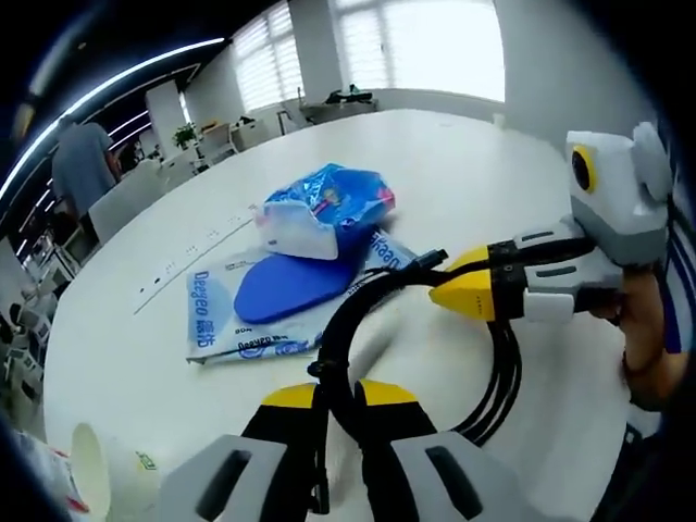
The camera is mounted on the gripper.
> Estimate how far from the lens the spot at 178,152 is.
Approximately 86.3 in.
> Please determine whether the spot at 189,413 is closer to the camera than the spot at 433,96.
Yes.
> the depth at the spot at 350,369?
Approximately 6.2 in.
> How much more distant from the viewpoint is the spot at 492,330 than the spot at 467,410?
Approximately 1.1 in.
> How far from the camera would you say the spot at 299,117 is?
Approximately 62.7 in.
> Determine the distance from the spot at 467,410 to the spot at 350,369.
Approximately 3.6 in.
